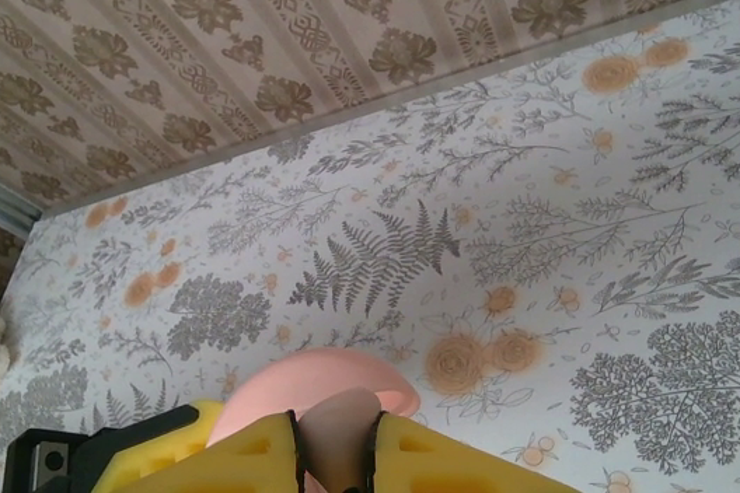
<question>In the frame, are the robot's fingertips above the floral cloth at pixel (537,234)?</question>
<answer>no</answer>
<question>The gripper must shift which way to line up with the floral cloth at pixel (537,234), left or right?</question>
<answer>right</answer>
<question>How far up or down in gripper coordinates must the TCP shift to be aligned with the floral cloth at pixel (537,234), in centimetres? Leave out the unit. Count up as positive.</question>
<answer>-9.6</answer>
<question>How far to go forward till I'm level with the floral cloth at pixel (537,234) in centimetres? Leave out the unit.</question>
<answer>29.3</answer>
